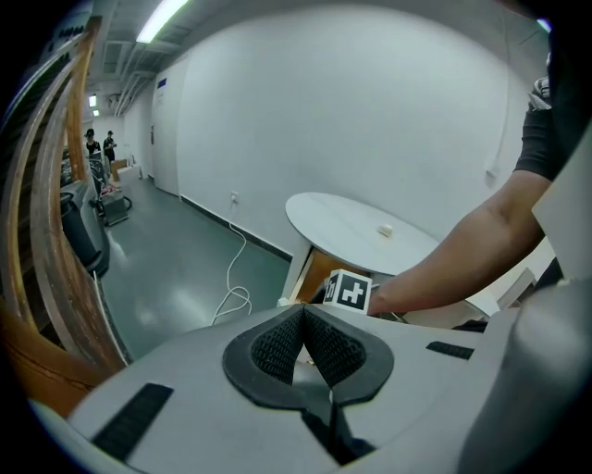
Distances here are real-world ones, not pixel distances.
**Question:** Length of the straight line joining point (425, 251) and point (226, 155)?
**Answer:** Around 158.5 cm, point to point.

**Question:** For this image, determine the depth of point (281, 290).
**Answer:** Roughly 106.3 cm from the viewpoint.

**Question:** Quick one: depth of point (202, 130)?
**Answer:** Its depth is about 107.1 cm.

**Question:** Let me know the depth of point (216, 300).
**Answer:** 84.8 cm.

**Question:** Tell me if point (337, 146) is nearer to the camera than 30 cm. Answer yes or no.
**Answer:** no

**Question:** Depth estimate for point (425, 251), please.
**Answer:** The camera is 49.1 cm from point (425, 251).

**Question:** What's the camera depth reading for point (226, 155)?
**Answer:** I'd estimate 109.0 cm.

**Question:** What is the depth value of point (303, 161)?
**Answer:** Point (303, 161) sits about 86.3 cm away.

